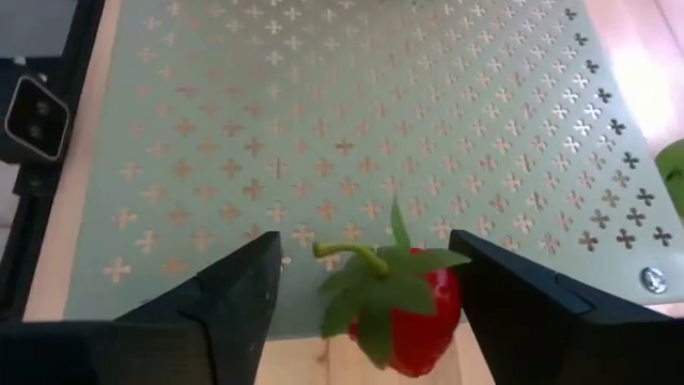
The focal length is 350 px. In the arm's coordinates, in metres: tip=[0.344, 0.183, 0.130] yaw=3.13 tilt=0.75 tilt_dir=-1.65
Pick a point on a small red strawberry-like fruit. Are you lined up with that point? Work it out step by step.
Small red strawberry-like fruit: at (412, 312)
Where the gripper would land if it went straight down: (373, 249)
Error right in the image ≈ 0.006 m
Error up in the image ≈ -0.019 m
Image right, in the arm's axes = (cos(yaw), sin(yaw)) = (cos(3.13), sin(3.13)) = (-1.000, 0.012)
Image up, in the arm's axes = (-sin(yaw), cos(yaw)) = (-0.012, -1.000)
Move = error right × image right + error up × image up = 0.006 × (-1.000, 0.012) + (-0.019) × (-0.012, -1.000) = (-0.006, 0.019) m
New position = tip + move = (0.344, 0.183) + (-0.006, 0.019) = (0.338, 0.202) m
Length of the move = √((-0.006)² + 0.019²) = 0.01992 m
Lined up (within 0.02 m)? 0.01992 < 0.02, so yes
